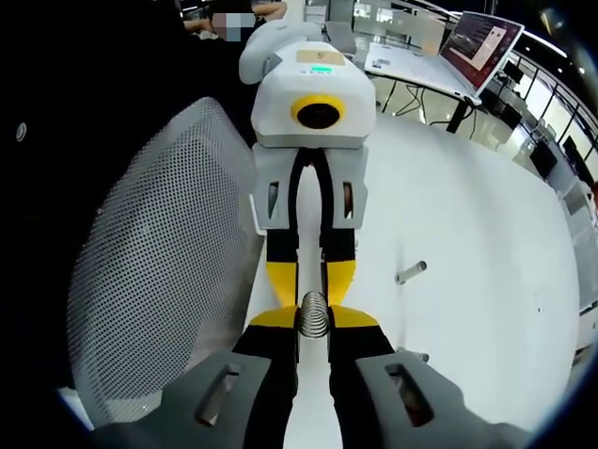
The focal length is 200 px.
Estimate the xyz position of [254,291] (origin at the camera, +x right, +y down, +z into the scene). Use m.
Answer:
(-0.055, 0.082, 0.231)

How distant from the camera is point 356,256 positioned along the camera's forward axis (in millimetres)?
246

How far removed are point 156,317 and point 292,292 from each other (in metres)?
0.141

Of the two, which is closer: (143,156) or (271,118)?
(271,118)

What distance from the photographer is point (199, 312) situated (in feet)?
0.620

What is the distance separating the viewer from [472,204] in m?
0.278

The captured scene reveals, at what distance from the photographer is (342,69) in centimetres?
7.4

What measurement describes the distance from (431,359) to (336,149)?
270mm

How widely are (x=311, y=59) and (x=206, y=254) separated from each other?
0.203 metres

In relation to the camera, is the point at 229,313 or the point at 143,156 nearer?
the point at 143,156

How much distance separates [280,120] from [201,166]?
12.9 cm

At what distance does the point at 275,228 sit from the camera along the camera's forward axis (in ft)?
0.441

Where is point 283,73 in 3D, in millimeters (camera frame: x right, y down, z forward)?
(-8, -69, 73)

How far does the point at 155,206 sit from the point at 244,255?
0.138m

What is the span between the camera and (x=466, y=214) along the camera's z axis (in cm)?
26.9

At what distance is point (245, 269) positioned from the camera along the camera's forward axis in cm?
26.1

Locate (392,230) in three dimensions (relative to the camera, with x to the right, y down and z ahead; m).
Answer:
(0.133, 0.008, 0.262)

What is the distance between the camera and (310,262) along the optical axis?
0.246 metres

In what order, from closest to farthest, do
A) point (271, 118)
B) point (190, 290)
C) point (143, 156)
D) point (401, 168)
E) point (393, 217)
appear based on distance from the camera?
point (271, 118), point (143, 156), point (190, 290), point (393, 217), point (401, 168)

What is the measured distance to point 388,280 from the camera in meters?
0.227

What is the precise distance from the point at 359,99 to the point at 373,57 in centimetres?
41.4

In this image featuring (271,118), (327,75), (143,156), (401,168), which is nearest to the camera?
(327,75)

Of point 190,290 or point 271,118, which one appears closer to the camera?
point 271,118
